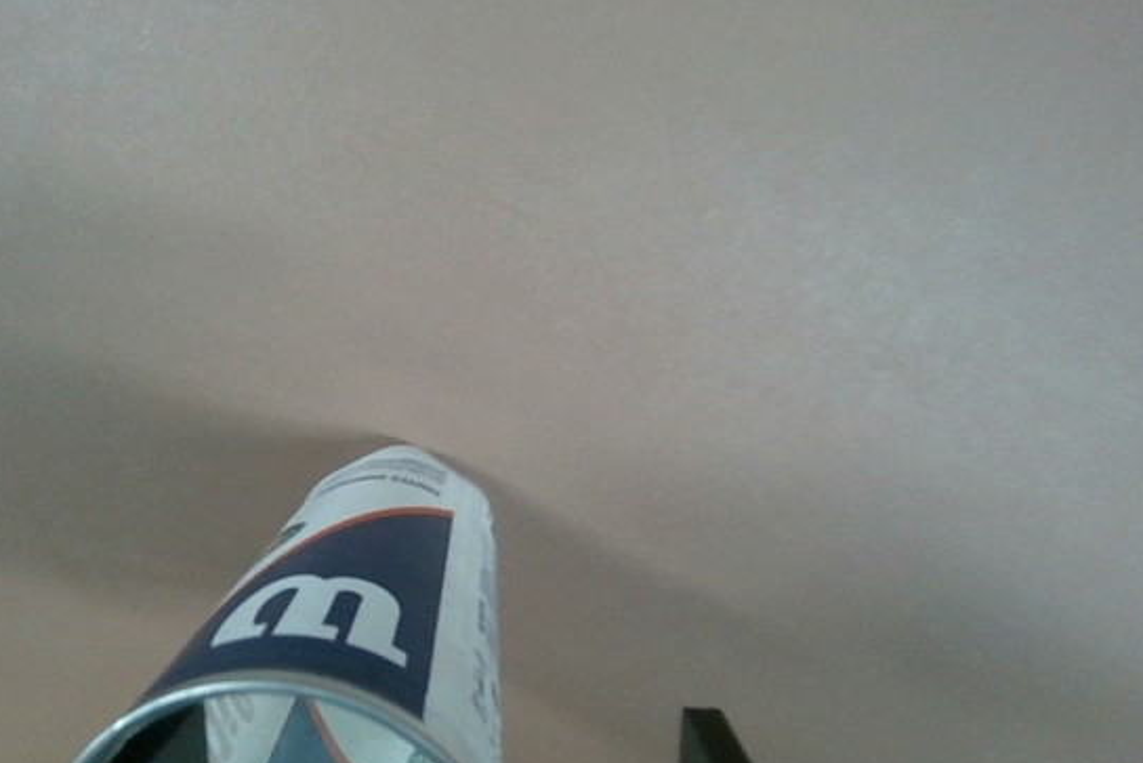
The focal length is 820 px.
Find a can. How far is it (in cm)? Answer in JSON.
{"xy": [343, 673], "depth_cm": 13.1}
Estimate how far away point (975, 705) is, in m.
0.363
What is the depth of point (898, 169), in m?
0.310
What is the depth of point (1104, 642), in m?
0.359
